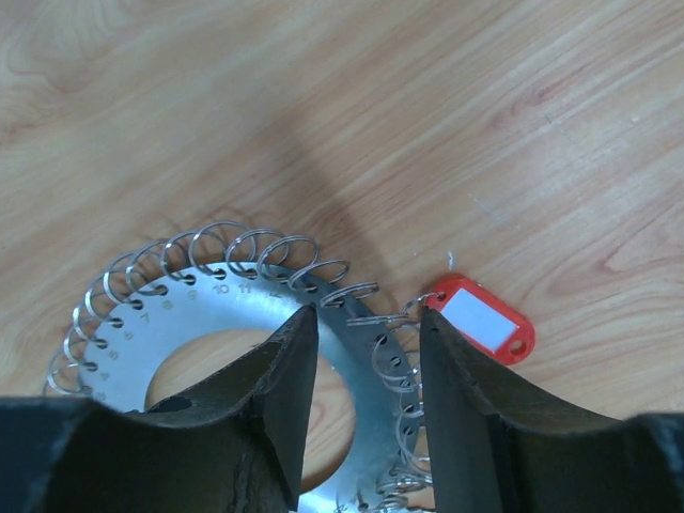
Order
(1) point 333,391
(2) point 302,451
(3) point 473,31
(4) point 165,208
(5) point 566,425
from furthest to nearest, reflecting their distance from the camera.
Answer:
(1) point 333,391
(4) point 165,208
(3) point 473,31
(2) point 302,451
(5) point 566,425

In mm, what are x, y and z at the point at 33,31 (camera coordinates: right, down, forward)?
(-99, -72, 154)

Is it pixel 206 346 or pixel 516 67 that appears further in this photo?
pixel 206 346

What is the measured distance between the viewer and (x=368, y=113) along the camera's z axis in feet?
0.504

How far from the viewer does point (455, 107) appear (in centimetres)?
15.0

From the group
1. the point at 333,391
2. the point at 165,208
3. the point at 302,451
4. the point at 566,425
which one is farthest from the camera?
the point at 333,391

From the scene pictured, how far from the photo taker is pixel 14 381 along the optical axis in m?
0.204

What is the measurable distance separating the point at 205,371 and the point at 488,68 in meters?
0.157

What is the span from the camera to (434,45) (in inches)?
5.69

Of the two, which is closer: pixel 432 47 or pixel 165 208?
pixel 432 47

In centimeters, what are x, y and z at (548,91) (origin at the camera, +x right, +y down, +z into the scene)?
(6.7, -5.4, 14.6)

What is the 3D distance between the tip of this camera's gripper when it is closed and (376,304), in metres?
0.029

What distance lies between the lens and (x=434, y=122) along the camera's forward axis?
0.153 meters

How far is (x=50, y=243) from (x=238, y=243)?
72mm

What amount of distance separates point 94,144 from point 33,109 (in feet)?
0.072

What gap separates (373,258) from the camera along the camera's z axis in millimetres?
171

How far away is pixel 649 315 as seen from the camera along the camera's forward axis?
6.68 inches

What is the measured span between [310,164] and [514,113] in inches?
2.78

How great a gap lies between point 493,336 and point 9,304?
0.192 m

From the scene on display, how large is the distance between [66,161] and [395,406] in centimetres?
15.4

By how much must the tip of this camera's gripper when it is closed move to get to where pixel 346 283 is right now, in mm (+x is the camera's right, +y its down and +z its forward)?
(-7, -9, 27)

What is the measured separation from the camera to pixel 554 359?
0.180 meters

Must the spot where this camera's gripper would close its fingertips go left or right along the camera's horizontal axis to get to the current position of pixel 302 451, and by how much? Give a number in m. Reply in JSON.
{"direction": "left", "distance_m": 0.018}

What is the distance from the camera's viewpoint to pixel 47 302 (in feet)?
0.622

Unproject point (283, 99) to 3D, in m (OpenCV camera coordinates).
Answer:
(-0.019, -0.052, 0.155)

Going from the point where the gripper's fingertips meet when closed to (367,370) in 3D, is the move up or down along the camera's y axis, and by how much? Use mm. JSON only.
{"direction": "down", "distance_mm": 27}
